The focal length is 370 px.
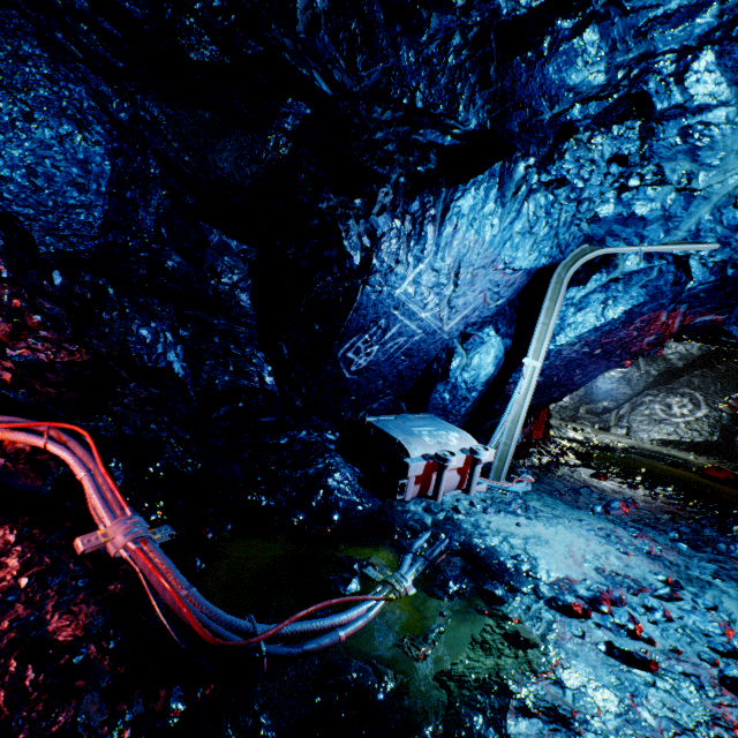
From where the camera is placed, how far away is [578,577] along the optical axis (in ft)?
11.3

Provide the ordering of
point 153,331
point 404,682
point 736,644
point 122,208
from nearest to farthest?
point 404,682 < point 736,644 < point 122,208 < point 153,331

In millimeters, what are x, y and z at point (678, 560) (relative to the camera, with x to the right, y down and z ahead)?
(3540, 2195, 4219)

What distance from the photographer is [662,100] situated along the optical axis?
3.21 m

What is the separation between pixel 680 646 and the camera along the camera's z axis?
8.99 ft

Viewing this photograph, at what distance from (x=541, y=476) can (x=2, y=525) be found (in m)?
7.25

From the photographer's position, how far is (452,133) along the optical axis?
152 inches

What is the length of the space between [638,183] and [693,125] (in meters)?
0.70

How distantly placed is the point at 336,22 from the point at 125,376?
3.47 meters

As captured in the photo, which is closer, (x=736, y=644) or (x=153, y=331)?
(x=736, y=644)

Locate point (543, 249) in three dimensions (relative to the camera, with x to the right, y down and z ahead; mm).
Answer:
(2315, -1582, 4891)

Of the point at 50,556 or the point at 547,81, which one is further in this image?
the point at 547,81

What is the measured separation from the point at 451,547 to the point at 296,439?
222cm

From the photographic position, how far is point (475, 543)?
3.75 meters

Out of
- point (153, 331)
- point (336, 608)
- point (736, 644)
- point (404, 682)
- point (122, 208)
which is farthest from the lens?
point (153, 331)

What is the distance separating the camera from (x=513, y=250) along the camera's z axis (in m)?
4.86

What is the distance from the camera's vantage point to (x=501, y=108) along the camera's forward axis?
3.64 metres

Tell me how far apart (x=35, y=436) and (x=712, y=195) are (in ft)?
21.2

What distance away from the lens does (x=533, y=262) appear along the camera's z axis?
16.4 feet

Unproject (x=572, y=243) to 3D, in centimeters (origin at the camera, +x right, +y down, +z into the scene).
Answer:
(274, -169, 497)

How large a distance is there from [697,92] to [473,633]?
4617mm

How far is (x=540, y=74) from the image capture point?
3.26 metres

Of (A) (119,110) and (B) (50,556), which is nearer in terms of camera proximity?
(B) (50,556)
